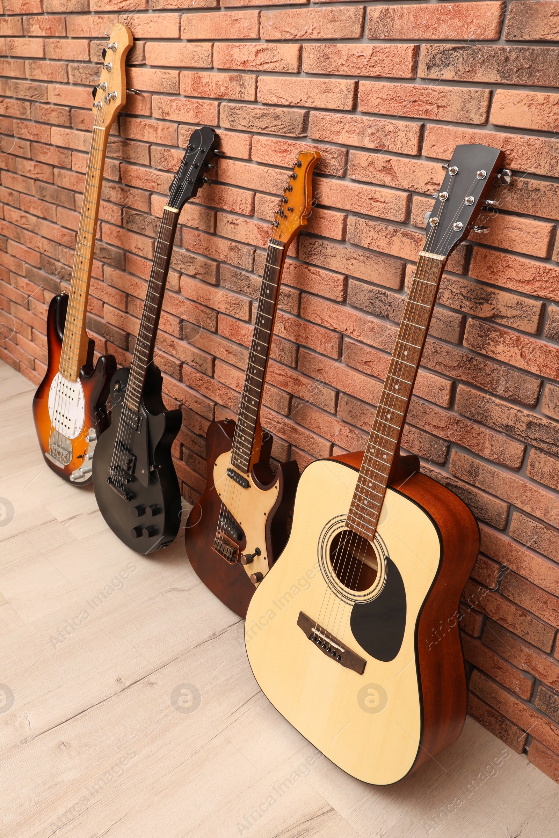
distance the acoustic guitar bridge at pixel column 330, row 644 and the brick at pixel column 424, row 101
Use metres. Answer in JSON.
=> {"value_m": 0.91}
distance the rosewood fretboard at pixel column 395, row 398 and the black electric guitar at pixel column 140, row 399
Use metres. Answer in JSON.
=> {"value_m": 0.70}
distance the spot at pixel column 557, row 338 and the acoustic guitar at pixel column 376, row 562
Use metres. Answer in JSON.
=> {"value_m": 0.47}
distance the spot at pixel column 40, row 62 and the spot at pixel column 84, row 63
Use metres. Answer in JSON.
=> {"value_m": 0.25}
